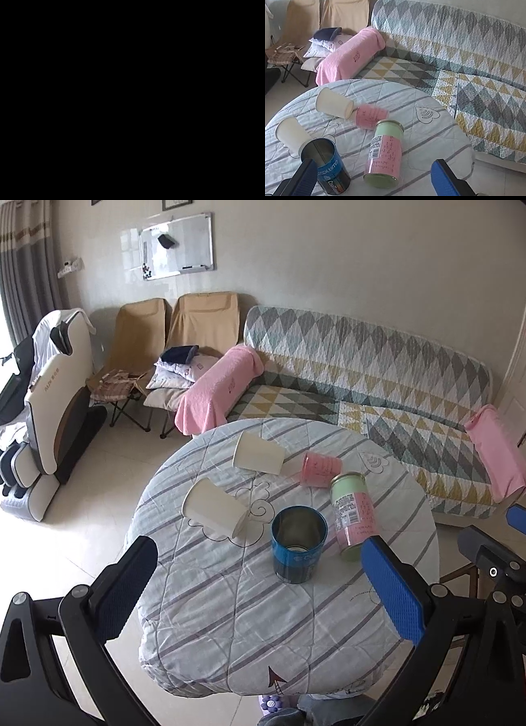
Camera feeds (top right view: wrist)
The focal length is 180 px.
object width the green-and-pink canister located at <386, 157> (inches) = 2.5
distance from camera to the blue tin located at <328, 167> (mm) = 284
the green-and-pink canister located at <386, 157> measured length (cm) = 14.6
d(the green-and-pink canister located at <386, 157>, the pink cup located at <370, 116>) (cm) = 12.1
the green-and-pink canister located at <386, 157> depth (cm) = 33.2
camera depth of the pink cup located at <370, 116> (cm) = 42.3
